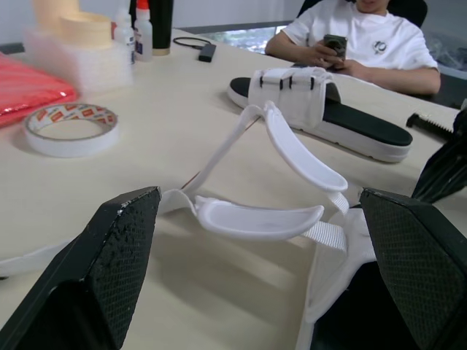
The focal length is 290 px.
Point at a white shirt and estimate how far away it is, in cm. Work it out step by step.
Position in the image: (387, 41)
Endpoints: (300, 17), (429, 54)
Size in pixels = √((429 − 300)² + (54 − 17)²) = 134 px
Real size ≈ 50.3 cm
Depth = focal length × real size / size in pixels = 290 × 50.3 / 134 = 108.9 cm
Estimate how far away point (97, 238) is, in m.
0.063
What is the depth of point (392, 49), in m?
1.035
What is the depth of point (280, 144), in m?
0.188
